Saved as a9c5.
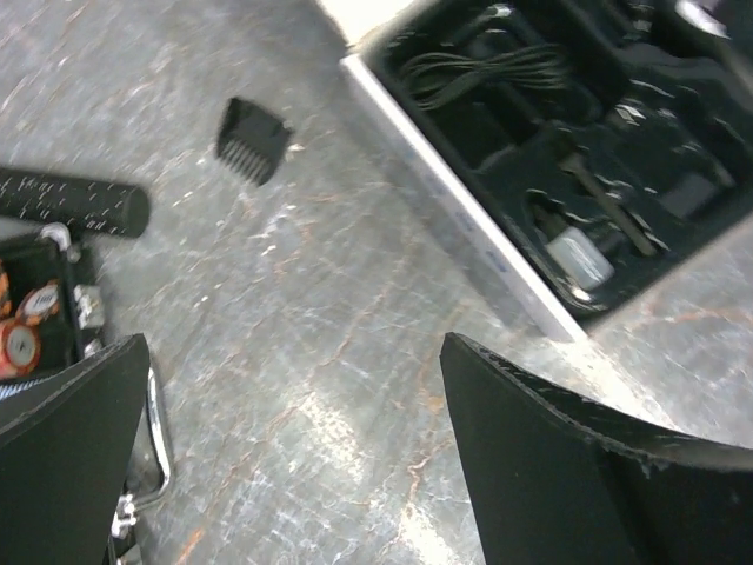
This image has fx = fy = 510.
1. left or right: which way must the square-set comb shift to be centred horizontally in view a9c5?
right
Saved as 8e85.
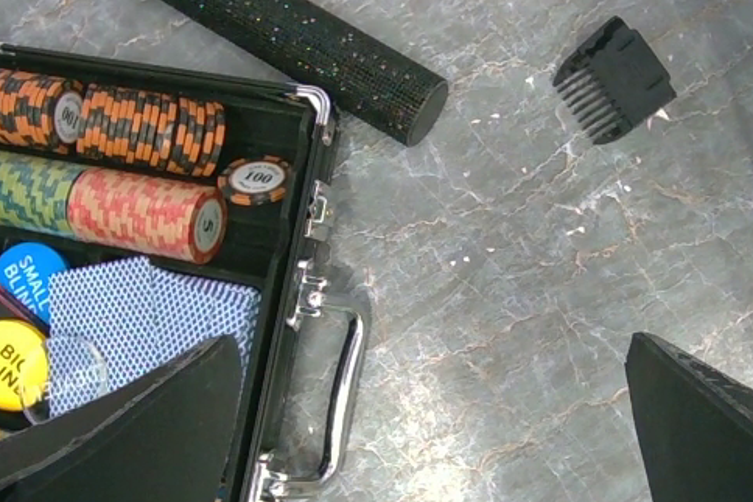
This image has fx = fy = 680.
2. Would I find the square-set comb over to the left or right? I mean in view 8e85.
right
